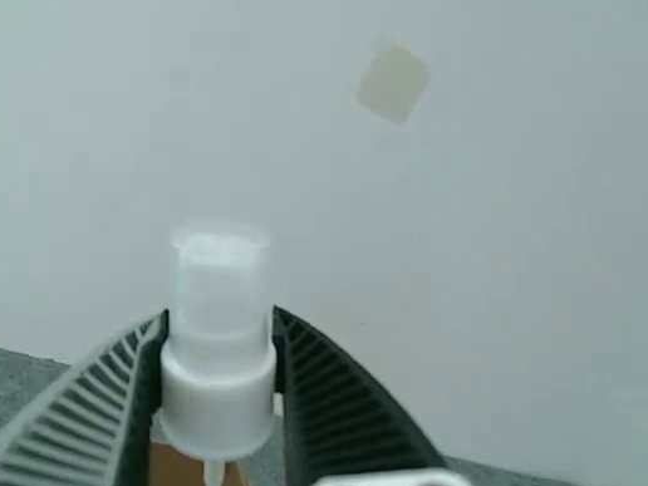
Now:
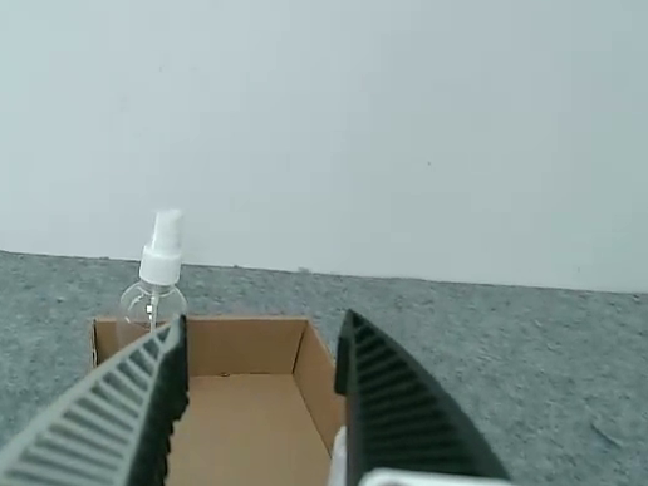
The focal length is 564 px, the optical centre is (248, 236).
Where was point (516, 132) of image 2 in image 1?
[443, 310]
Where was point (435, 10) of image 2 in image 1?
[386, 196]
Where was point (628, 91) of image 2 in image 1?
[540, 292]
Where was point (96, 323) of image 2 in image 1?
hidden
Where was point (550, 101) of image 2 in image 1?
[474, 288]
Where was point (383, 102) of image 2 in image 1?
[333, 262]
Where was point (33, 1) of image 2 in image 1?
[46, 122]
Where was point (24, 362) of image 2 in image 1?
out of view
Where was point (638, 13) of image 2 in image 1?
[552, 229]
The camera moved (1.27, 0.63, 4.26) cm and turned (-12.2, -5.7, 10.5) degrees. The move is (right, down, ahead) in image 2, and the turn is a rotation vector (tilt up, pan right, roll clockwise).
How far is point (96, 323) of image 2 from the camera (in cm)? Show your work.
Match in image 1: hidden, so can't triangulate
Depth: about 36.7 cm
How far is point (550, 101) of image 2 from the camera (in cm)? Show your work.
Match in image 1: (474, 288)
Lens distortion: small
Corrected for the turn = (474, 288) rotated by (12.2, 5.7, -10.5) degrees = (540, 117)
Parallax in y = 117 - 101 = 16 px
Pixels from centre = 117 - 236 = -119 px
Depth = (focal length * move down - pixels from centre * move ahead) / parallax = (564 * 0.63 - (-119) * 4.26) / 16 = (355.32 - (-506.94)) / 16 = 862.26 / 16 = 53.9 cm
